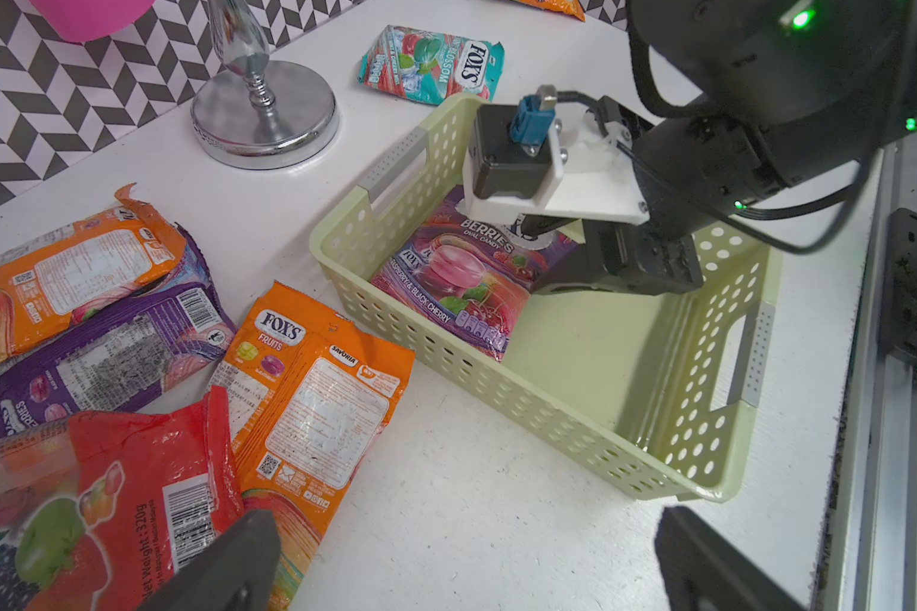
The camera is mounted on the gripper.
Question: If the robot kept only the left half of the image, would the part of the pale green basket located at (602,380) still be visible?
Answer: no

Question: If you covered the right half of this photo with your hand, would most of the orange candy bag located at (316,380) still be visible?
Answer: yes

